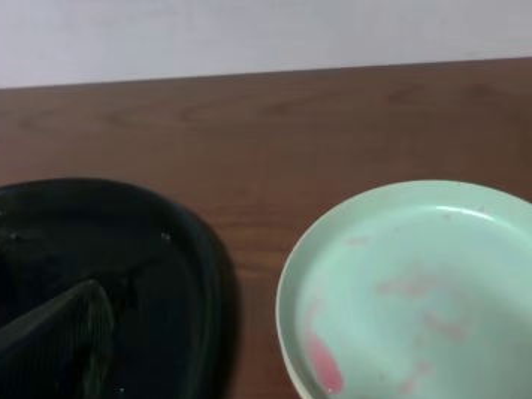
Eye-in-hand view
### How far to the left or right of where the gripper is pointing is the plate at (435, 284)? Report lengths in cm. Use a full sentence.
Seen from the wrist camera, the plate at (435, 284) is offset from the fingertips by 5.9 cm to the right.

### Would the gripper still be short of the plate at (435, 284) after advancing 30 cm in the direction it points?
nope

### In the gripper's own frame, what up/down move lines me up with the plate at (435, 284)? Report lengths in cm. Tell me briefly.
Go 13.3 cm down.

